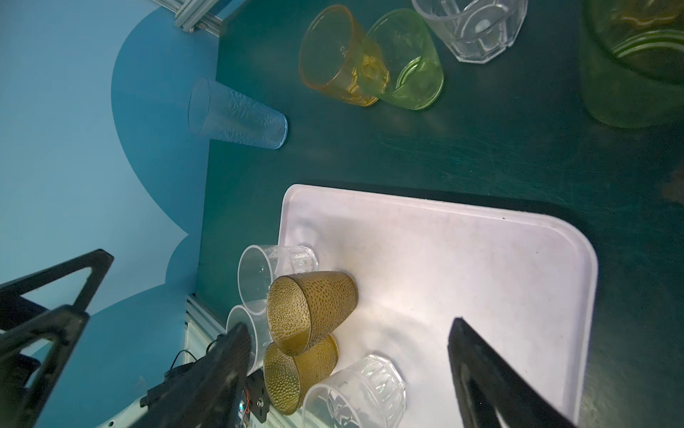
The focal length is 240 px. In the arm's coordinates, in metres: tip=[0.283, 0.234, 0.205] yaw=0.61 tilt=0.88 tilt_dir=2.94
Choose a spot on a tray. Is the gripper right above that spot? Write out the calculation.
Tray: pixel (438, 260)
Spot straight below the gripper: (462, 269)
Error right in the image ~ -0.023 m
Error up in the image ~ 0.007 m
Image right, in the arm's axes = (cos(yaw), sin(yaw)) = (cos(0.61), sin(0.61)) = (0.820, 0.573)
Image up, in the arm's axes = (-sin(yaw), cos(yaw)) = (-0.573, 0.820)
Move = error right * image right + error up * image up = -0.023 * (0.820, 0.573) + 0.007 * (-0.573, 0.820) = (-0.023, -0.007) m
Target = tip + move = (0.283, 0.234) + (-0.023, -0.007) = (0.260, 0.227) m
Distance to move = sqrt((-0.023)**2 + (-0.007)**2) = 0.024 m
Lined up (within 0.02 m)? 0.024 >= 0.02, so no
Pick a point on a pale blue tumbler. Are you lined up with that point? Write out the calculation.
Pale blue tumbler: pixel (226, 116)
Spot straight below the gripper: (462, 269)
Error right in the image ~ -0.283 m
Error up in the image ~ 0.193 m
Image right, in the arm's axes = (cos(yaw), sin(yaw)) = (cos(0.61), sin(0.61)) = (0.820, 0.573)
Image up, in the arm's axes = (-sin(yaw), cos(yaw)) = (-0.573, 0.820)
Move = error right * image right + error up * image up = -0.283 * (0.820, 0.573) + 0.193 * (-0.573, 0.820) = (-0.343, -0.004) m
Target = tip + move = (0.283, 0.234) + (-0.343, -0.004) = (-0.060, 0.230) m
Distance to move = sqrt((-0.343)**2 + (-0.004)**2) = 0.343 m
Lined up (within 0.02 m)? 0.343 >= 0.02, so no
